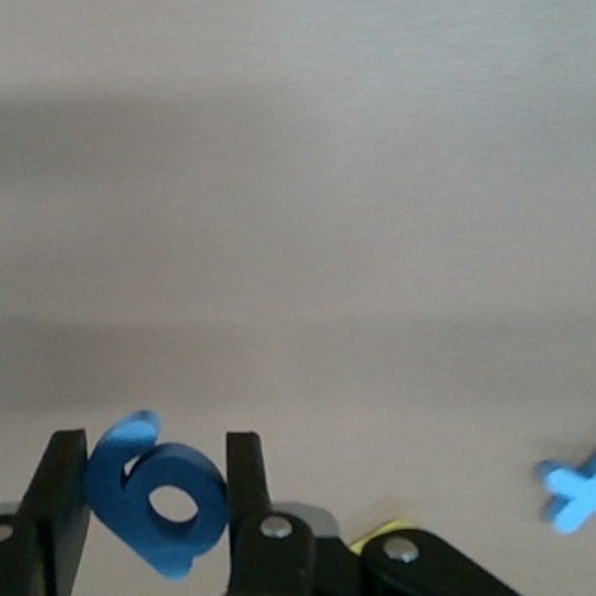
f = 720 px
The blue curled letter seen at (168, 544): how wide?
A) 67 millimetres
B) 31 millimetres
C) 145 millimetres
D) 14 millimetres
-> B) 31 millimetres
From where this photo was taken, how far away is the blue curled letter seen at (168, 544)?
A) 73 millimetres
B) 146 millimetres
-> B) 146 millimetres
